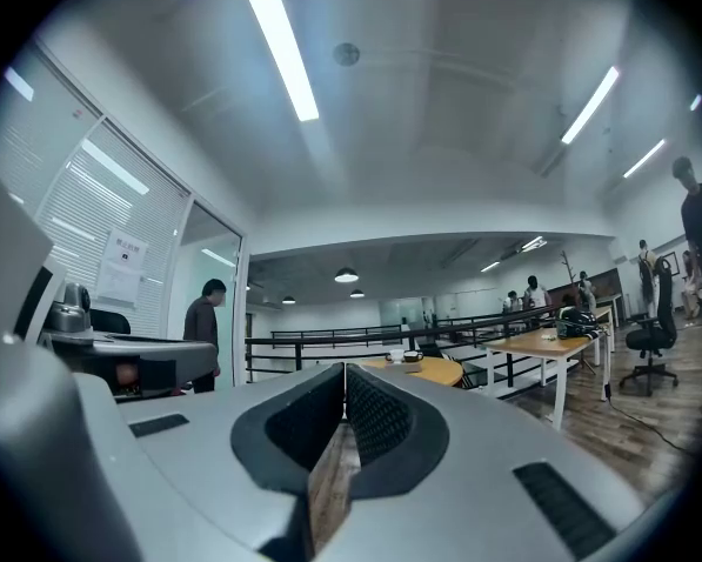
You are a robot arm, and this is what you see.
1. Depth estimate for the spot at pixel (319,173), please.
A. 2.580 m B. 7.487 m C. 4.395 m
A. 2.580 m
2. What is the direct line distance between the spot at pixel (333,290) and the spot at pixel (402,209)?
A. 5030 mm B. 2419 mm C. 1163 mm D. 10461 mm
A. 5030 mm
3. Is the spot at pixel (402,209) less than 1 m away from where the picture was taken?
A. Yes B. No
B. No
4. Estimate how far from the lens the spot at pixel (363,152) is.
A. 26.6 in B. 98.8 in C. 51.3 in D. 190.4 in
B. 98.8 in
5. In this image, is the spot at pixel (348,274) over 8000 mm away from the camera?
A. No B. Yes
A. No
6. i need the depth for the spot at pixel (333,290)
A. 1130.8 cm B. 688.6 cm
B. 688.6 cm
